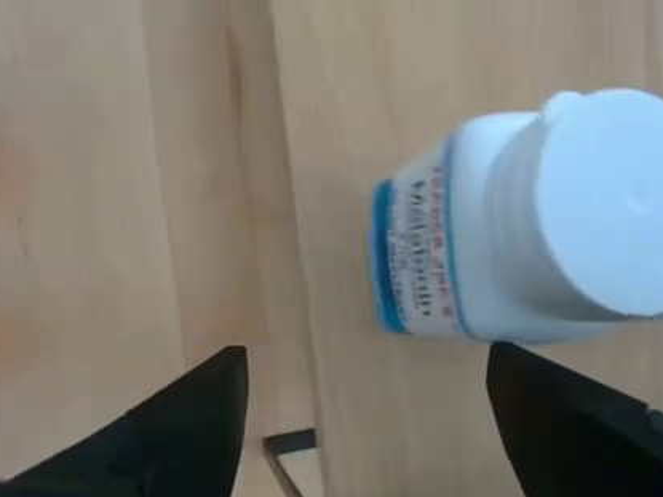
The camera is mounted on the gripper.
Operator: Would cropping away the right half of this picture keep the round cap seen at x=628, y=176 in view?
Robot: no
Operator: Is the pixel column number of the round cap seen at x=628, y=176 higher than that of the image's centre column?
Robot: yes
